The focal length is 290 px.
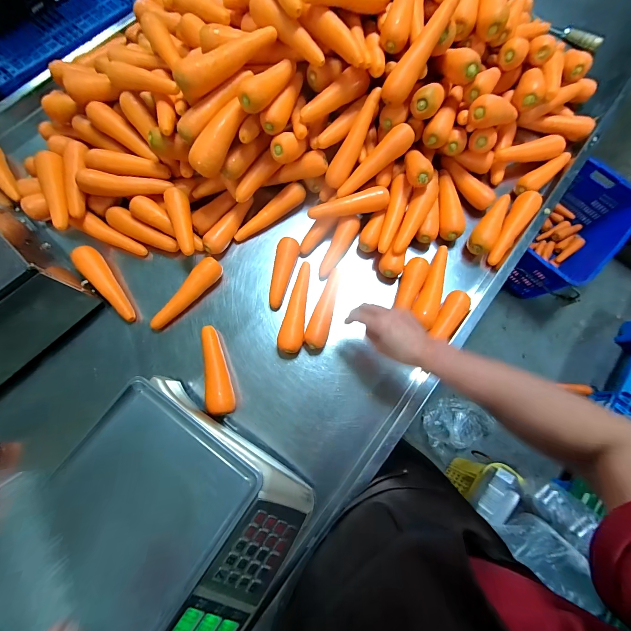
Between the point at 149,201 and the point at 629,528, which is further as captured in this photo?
the point at 149,201

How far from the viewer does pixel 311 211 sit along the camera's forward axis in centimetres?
57.3

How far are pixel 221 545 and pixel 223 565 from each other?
5.0cm

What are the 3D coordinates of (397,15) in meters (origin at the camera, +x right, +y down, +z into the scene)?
(0.147, -0.536, 0.509)

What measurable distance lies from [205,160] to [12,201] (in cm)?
49.1

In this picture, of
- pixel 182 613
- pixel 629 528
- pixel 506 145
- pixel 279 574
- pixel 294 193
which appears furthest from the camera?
pixel 506 145

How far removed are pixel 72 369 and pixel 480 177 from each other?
969 mm

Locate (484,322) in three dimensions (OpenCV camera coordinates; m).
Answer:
(0.796, 0.032, 1.348)

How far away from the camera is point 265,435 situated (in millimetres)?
516

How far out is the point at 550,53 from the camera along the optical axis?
0.638 meters

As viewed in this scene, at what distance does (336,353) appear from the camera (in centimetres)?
54.8

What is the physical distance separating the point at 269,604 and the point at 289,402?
299mm

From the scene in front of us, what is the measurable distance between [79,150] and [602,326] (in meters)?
2.156

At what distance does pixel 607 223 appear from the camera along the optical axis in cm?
138.6

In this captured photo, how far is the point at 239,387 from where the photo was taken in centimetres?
54.3

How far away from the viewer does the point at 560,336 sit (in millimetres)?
1386

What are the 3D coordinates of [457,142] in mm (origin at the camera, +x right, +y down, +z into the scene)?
(292, -354, 585)

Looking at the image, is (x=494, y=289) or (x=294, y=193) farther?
(x=294, y=193)

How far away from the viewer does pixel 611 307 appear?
1.454 metres

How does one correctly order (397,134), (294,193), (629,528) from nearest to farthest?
(629,528) < (397,134) < (294,193)

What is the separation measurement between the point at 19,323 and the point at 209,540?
48.1 centimetres

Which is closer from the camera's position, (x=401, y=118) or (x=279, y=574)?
(x=279, y=574)

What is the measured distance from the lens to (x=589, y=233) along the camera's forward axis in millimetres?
1449
